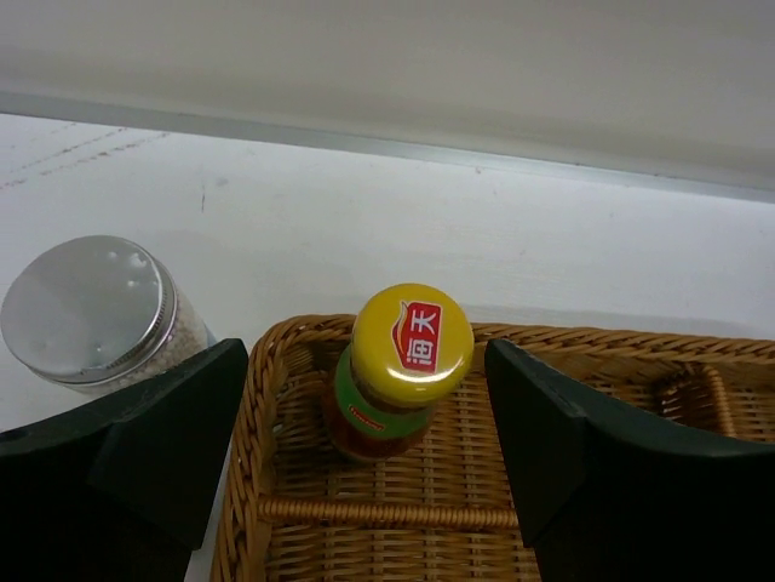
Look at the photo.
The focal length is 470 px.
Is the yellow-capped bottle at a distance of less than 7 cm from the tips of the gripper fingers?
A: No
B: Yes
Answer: B
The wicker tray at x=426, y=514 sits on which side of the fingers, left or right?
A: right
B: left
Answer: A
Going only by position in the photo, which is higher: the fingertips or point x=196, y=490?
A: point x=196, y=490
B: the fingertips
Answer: B
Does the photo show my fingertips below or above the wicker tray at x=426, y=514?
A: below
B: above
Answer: B
